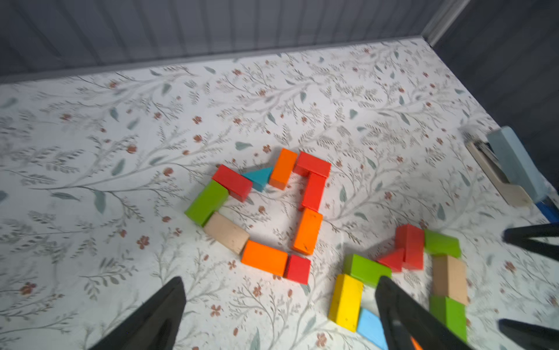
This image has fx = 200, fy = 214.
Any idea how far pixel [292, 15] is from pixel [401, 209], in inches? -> ~18.4 in
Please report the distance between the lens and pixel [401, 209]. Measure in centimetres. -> ~36.1 cm
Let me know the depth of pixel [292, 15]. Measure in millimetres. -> ~464 mm
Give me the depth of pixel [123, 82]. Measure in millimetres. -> ~381 mm
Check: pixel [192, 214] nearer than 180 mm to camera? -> no
